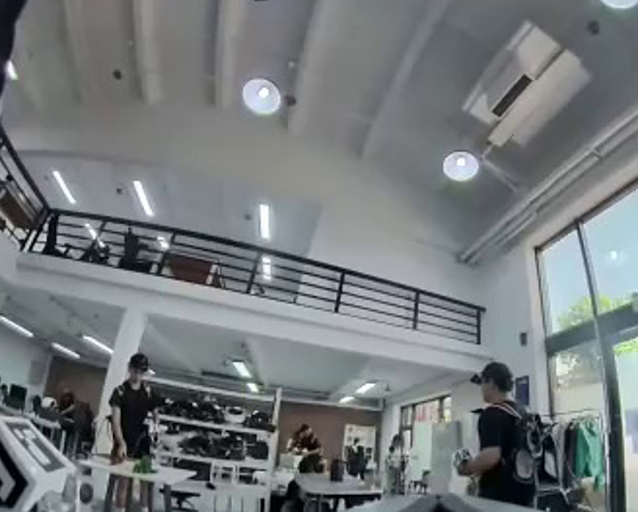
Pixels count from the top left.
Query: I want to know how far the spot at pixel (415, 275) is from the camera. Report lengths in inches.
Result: Maybe 209.1 inches.
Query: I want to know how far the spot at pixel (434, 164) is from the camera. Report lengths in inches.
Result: Maybe 220.0 inches.
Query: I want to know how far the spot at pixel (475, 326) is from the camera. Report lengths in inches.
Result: Maybe 190.1 inches.
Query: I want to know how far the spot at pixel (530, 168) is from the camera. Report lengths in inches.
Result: Maybe 173.9 inches.
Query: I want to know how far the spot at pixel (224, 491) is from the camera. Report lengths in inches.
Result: Maybe 125.8 inches.
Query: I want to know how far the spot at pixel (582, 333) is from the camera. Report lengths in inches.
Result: Maybe 108.0 inches.
